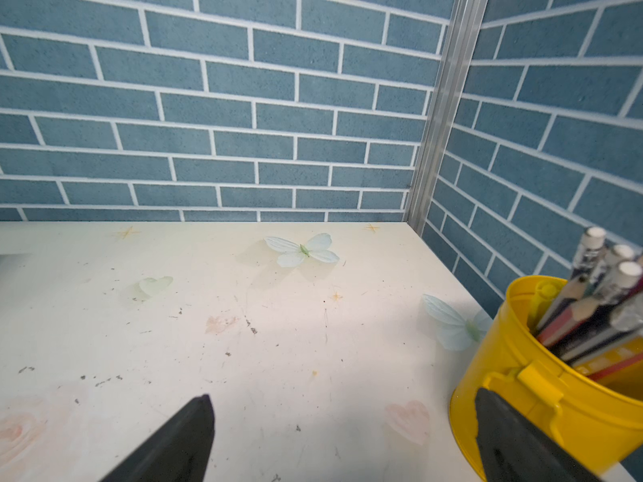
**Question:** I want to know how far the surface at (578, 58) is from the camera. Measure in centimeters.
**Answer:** Depth: 26.8 cm.

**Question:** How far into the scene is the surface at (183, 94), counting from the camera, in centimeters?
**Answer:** It's roughly 40.2 cm from the lens.

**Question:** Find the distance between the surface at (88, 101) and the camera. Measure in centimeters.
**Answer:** 39.4 cm or so.

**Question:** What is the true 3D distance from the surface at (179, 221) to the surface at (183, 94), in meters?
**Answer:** ~0.178 m

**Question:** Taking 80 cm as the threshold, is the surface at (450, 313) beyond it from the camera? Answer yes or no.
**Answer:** No

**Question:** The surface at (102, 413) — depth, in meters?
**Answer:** Somewhere near 0.208 m.

